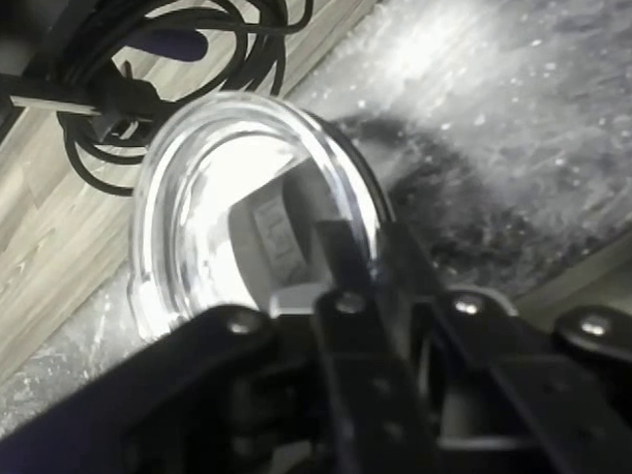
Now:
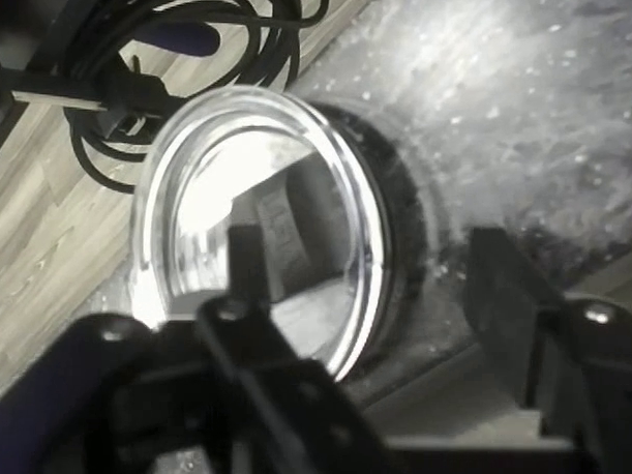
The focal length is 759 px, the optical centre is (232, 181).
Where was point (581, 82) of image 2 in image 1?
[560, 92]
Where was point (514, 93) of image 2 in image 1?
[499, 102]
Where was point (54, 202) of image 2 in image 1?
[34, 204]
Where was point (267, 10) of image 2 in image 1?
[254, 17]
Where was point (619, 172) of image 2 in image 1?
[594, 174]
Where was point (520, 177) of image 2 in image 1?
[505, 179]
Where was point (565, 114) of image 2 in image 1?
[545, 121]
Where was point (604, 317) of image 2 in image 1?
on the gripper
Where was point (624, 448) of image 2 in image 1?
on the gripper
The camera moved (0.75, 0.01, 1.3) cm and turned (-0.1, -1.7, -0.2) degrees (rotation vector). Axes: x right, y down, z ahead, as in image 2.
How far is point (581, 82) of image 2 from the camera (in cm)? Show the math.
Same point in image 1: (560, 92)
Lens distortion: small
Without the rotation = (560, 92) rotated by (0.1, 1.7, 0.2) degrees = (587, 91)
Shift in y = 91 - 82 = 9 px, too small to triangulate
Depth by eye ≈ 15.8 cm
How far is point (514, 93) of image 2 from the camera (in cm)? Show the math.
Same point in image 1: (499, 102)
Lens distortion: small
Without the rotation = (499, 102) rotated by (0.1, 1.7, 0.2) degrees = (525, 101)
Shift in x = 525 - 514 = 11 px
Pixels from centre = 525 - 232 = 293 px
Depth = (focal length × move right - pixels from centre × move ahead) / shift = (759 × 0.75 - 293 × 1.3) / 11 = (569.25 - 380.9) / 11 = 188.35 / 11 = 17.1 cm
